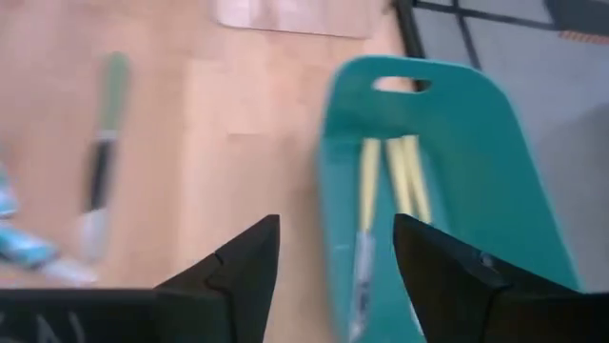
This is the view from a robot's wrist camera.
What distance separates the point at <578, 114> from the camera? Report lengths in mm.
1647 mm, roughly.
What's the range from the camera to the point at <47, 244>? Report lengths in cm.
Estimated at 25.9 cm.
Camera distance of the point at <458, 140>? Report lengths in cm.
About 35.6 cm.
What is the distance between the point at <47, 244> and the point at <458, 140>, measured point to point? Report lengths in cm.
Somewhere around 42.0 cm.
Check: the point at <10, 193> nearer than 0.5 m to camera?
Yep
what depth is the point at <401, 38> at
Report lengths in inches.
That's 17.7 in.
